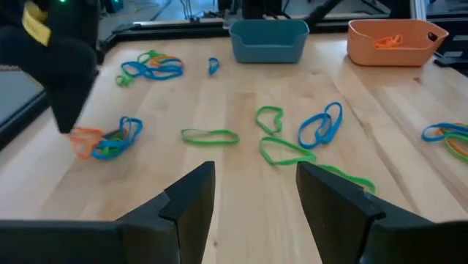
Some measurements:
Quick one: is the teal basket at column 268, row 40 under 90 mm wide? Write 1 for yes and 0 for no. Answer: 0
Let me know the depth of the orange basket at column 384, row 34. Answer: ~49.0 cm
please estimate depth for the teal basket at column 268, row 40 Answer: ~53.2 cm
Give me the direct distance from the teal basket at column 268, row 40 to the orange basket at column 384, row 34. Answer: ~24.0 cm
